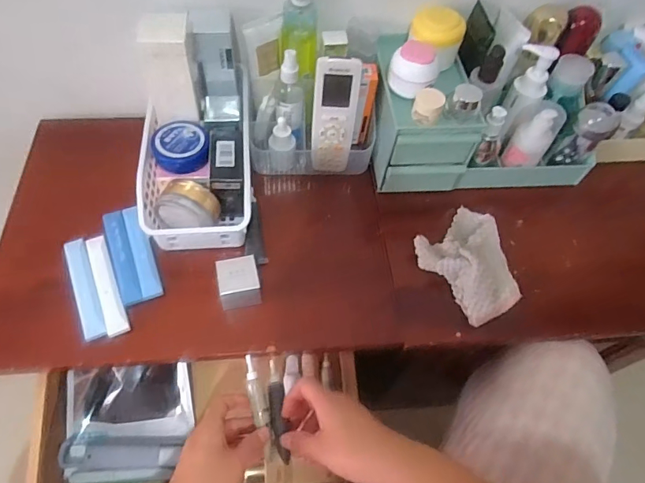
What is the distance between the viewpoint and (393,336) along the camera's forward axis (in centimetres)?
50.6

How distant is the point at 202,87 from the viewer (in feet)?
1.837

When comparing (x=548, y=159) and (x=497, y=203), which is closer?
(x=548, y=159)

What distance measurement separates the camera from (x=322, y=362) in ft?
1.901

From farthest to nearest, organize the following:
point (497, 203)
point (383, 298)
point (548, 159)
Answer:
point (497, 203), point (548, 159), point (383, 298)

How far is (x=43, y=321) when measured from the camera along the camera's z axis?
51.9 cm

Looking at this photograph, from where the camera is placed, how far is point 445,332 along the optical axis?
1.666 ft

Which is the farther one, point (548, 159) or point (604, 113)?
point (548, 159)

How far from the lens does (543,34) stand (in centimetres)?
56.7

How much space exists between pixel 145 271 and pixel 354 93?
1.038 ft

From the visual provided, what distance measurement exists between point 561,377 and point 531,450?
8.6 cm

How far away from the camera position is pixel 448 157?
0.559 meters

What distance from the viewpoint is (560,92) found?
0.589 metres

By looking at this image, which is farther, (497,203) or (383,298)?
(497,203)

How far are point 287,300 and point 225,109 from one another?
0.814 feet

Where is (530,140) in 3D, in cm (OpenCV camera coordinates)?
(25.9, -12.6, 56.7)

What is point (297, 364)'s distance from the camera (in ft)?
1.880

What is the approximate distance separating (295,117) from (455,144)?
20.5 cm

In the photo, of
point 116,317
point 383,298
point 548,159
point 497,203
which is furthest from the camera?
point 497,203

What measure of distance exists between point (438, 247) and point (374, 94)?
215mm

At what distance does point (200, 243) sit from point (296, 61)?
0.807ft

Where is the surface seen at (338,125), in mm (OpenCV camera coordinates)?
(20, -144, 555)

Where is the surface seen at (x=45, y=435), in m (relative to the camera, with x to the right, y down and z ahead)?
(-0.305, 0.213, 0.489)
